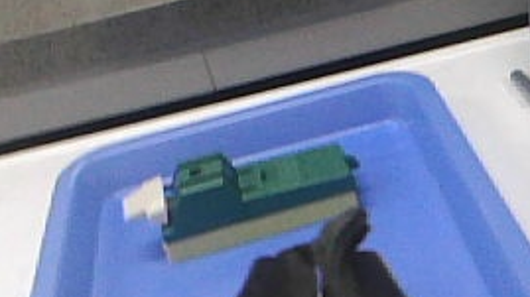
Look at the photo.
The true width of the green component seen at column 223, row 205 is 4.6 cm.
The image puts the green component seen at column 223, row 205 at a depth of 56.2 cm.
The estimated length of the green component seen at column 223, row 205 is 11.2 cm.
